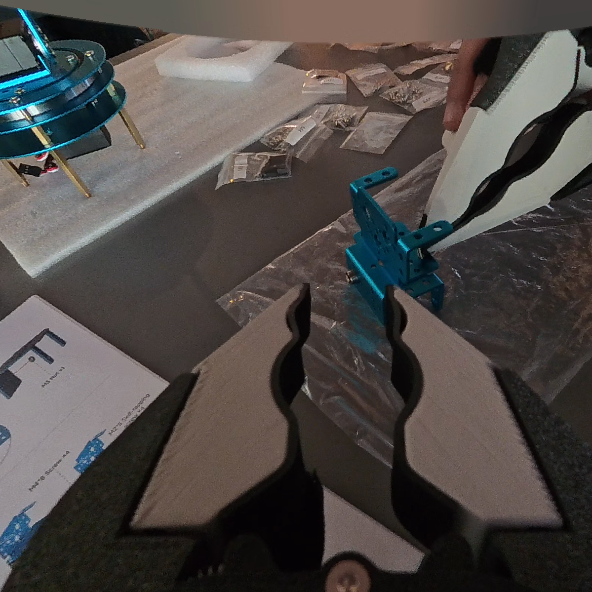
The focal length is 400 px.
**Question:** farther from camera: the bracket small parts bags @ x=316, y=130 or the point at x=343, y=523?
a) the point at x=343, y=523 b) the bracket small parts bags @ x=316, y=130
**Answer:** b) the bracket small parts bags @ x=316, y=130

**Question:** Tell me by how much the point at x=131, y=111 is farther from the camera than the blue metal bracket assembly @ x=385, y=258.
a) 74.0 centimeters b) 35.4 centimeters c) 24.5 centimeters d) 51.2 centimeters
**Answer:** c) 24.5 centimeters

**Question:** How much distance separates the camera from the point at x=277, y=189?
a) 31.8 centimeters b) 19.0 centimeters
**Answer:** a) 31.8 centimeters

**Question:** Give an estimate of the distance between the bracket small parts bags @ x=316, y=130 and the point at x=31, y=145.
a) 37.8 centimeters b) 68.9 centimeters c) 11.4 centimeters d) 20.7 centimeters
**Answer:** d) 20.7 centimeters

